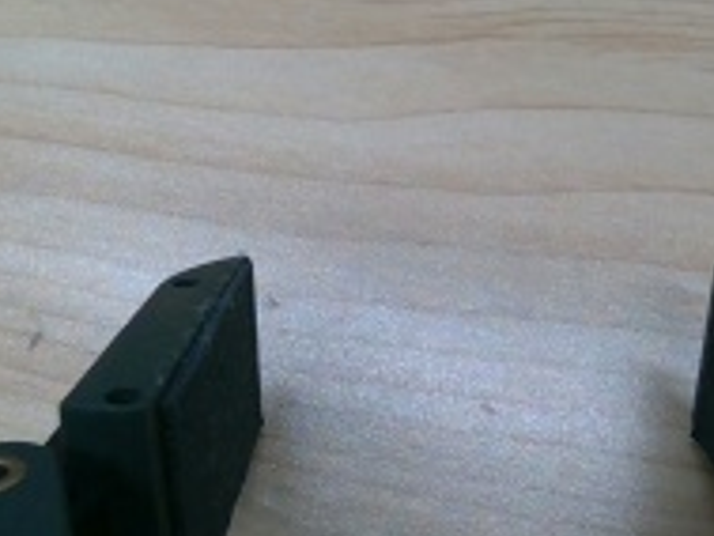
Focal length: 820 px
<question>Compute the depth of the spot at (625, 469) in camera coordinates.
[A] 10.3 cm
[B] 3.2 cm
[C] 7.0 cm
[D] 4.7 cm</question>
<answer>[A]</answer>
<question>I'm trying to tell which is farther from the camera, the spot at (119, 503) or the spot at (576, 364).
[A] the spot at (576, 364)
[B] the spot at (119, 503)</question>
<answer>[A]</answer>
<question>How far is the spot at (134, 88) to the spot at (625, 469)?
[A] 9.7 cm
[B] 16.5 cm</question>
<answer>[A]</answer>
<question>How far is the spot at (134, 88) from where the picture was taken?
[A] 13.9 cm
[B] 28.3 cm
[C] 6.9 cm
[D] 57.6 cm</question>
<answer>[A]</answer>
<question>I want to know how far the spot at (647, 58) is from the camera.
[A] 13.9 cm
[B] 28.0 cm</question>
<answer>[A]</answer>
